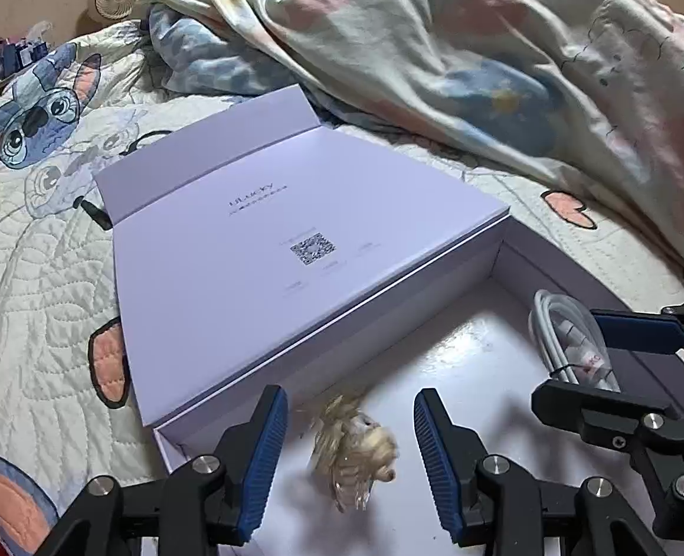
I want to know how far the open lid at pixel (261, 234) is from the camera. (in meters) 0.210 m
How far into the scene is the box at pixel (467, 352), counting from the camera? (in meters) 0.200 m
From the camera's point of view, is the spot at pixel (258, 8) more than 0.21 m away? True or false? true
Has the crumpled duvet at pixel (467, 51) got more than 0.8 m of space between it and the camera? True or false? false
How far is the spot at pixel (435, 530) from me, looking through this camera? (in meters) 0.137 m
Tell me how far into the scene the spot at pixel (647, 329) sits, measured from the camera. (in meters) 0.122 m
